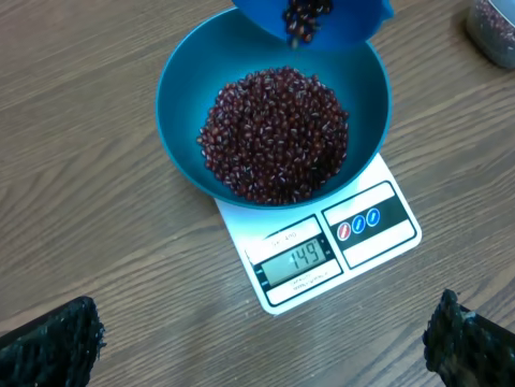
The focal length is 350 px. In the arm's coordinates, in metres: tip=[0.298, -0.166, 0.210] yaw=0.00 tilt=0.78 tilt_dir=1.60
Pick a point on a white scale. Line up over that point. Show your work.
White scale: pixel (308, 246)
Where the gripper would land: (275, 314)
Gap right in the image ~ 0.028 m
Gap up in the image ~ 0.055 m
Image right, in the arm's axes = (cos(yaw), sin(yaw)) = (cos(0.00), sin(0.00)) = (1.000, 0.000)
Image up, in the arm's axes = (-sin(yaw), cos(yaw)) = (0.000, 1.000)
Move = gap right * image right + gap up * image up = 0.028 * (1.000, 0.000) + 0.055 * (0.000, 1.000) = (0.028, 0.055) m
Target = tip + move = (0.298, -0.166) + (0.028, 0.055) = (0.326, -0.111) m
Length of the move = sqrt(0.028**2 + 0.055**2) = 0.062 m
Lined up before moving (within 0.02 m)? 0.062 >= 0.02, so no
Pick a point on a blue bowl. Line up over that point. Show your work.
Blue bowl: pixel (227, 48)
Where the gripper would land: (275, 314)
Gap right in the image ~ -0.040 m
Gap up in the image ~ 0.211 m
Image right, in the arm's axes = (cos(yaw), sin(yaw)) = (cos(0.00), sin(0.00)) = (1.000, 0.000)
Image up, in the arm's axes = (-sin(yaw), cos(yaw)) = (0.000, 1.000)
Move = gap right * image right + gap up * image up = -0.040 * (1.000, 0.000) + 0.211 * (0.000, 1.000) = (-0.040, 0.211) m
Target = tip + move = (0.298, -0.166) + (-0.040, 0.211) = (0.258, 0.045) m
Length of the move = sqrt((-0.040)**2 + 0.211**2) = 0.215 m
Lined up before moving (within 0.02 m)? 0.215 >= 0.02, so no
